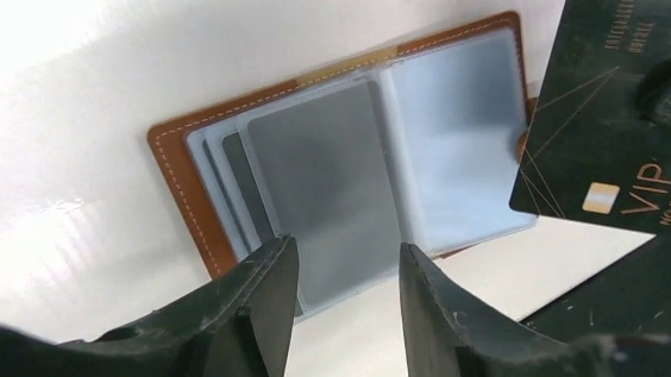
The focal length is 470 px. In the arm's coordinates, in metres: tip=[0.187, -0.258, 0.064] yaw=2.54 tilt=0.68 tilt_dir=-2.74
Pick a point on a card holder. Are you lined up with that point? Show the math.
Card holder: pixel (381, 150)
Going straight down, the gripper lands at: (309, 207)
Offset right in the picture ≈ 0.031 m
Offset up in the picture ≈ 0.020 m
Picture right, in the arm's axes = (cos(yaw), sin(yaw)) = (cos(2.54), sin(2.54)) = (-0.824, 0.566)
Picture up, in the arm's axes = (-sin(yaw), cos(yaw)) = (-0.566, -0.824)
Move = offset right × picture right + offset up × picture up = 0.031 × (-0.824, 0.566) + 0.020 × (-0.566, -0.824) = (-0.037, 0.001) m
Target = tip + move = (0.187, -0.258) + (-0.037, 0.001) = (0.150, -0.257) m
Length of the move = √((-0.037)² + 0.001²) = 0.037 m
Lined up (within 0.02 m)? 0.037 ≥ 0.02, so no
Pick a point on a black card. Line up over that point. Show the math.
Black card: pixel (650, 2)
Going straight down, the gripper lands at: (309, 207)
Offset right in the picture ≈ 0.069 m
Offset up in the picture ≈ 0.073 m
Picture right, in the arm's axes = (cos(yaw), sin(yaw)) = (cos(2.54), sin(2.54)) = (-0.824, 0.566)
Picture up, in the arm's axes = (-sin(yaw), cos(yaw)) = (-0.566, -0.824)
Move = offset right × picture right + offset up × picture up = 0.069 × (-0.824, 0.566) + 0.073 × (-0.566, -0.824) = (-0.098, -0.021) m
Target = tip + move = (0.187, -0.258) + (-0.098, -0.021) = (0.089, -0.279) m
Length of the move = √((-0.098)² + (-0.021)²) = 0.100 m
Lined up to begin with (within 0.02 m)? 0.100 ≥ 0.02, so no
